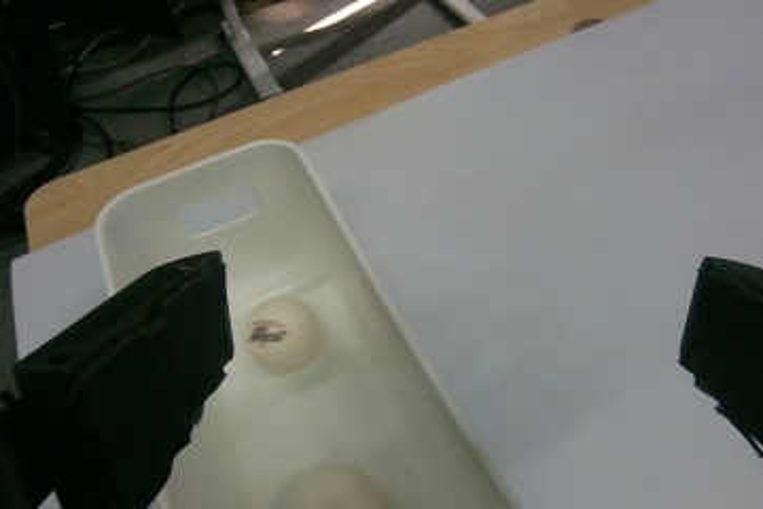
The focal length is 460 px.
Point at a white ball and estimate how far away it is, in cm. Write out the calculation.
Pixel: (333, 486)
Edge pixels: (293, 486), (376, 486)
Span in the image = 376 - 293 = 83 px
Real span ≈ 4.1 cm
Depth = focal length * real span / span in the image = 460 * 4.1 / 83 = 22.7 cm
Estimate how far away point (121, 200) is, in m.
0.212
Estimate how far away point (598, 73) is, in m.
0.405
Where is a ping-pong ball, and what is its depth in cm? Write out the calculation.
Pixel: (282, 342)
Edge pixels: (246, 335), (321, 335)
Span in the image = 321 - 246 = 75 px
Real span ≈ 3.9 cm
Depth = focal length * real span / span in the image = 460 * 3.9 / 75 = 23.9 cm
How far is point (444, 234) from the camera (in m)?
0.312
